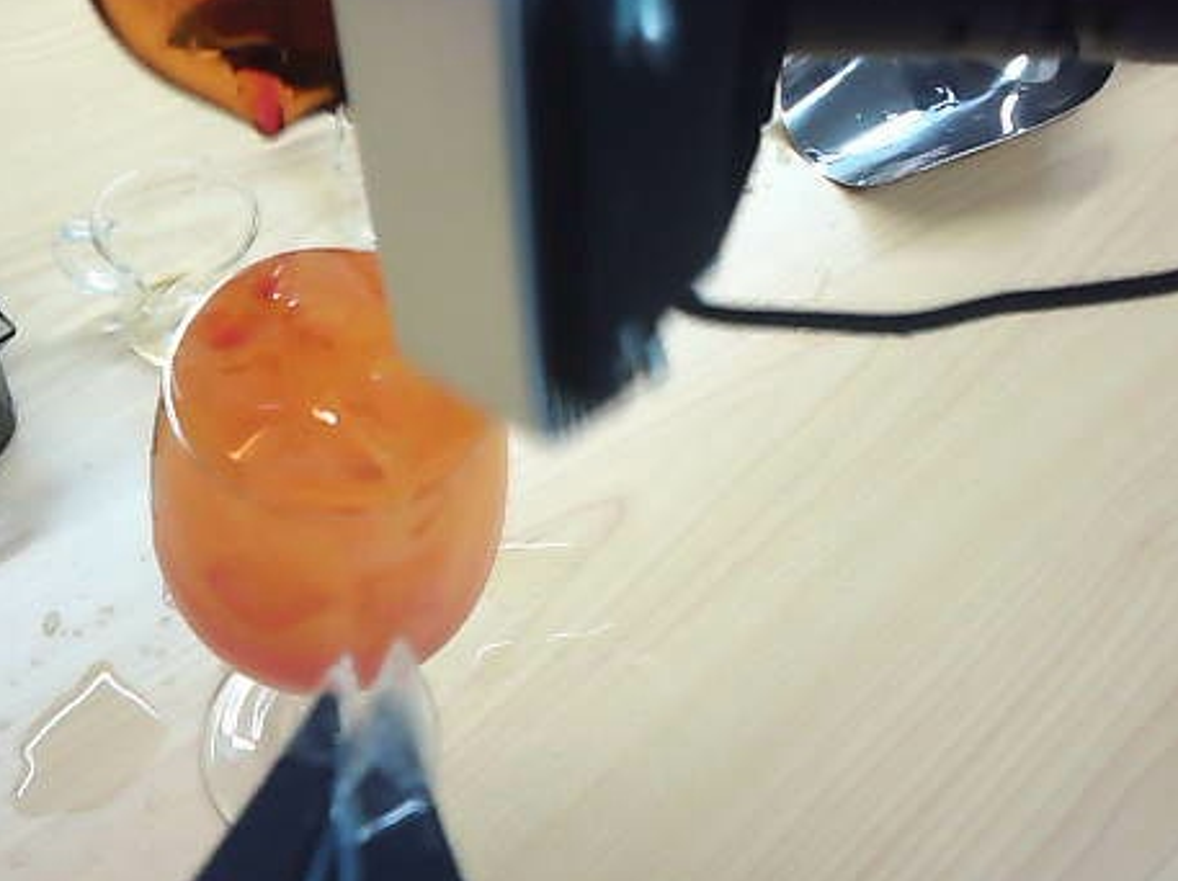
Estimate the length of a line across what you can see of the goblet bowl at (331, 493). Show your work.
True size ≈ 8.7 cm
Edges: (191, 319), (437, 650)
Apparent size = √((437 - 191)² + (650 - 319)²) = 412 px
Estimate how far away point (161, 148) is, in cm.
53.6
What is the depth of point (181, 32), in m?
0.20
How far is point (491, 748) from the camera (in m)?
0.38
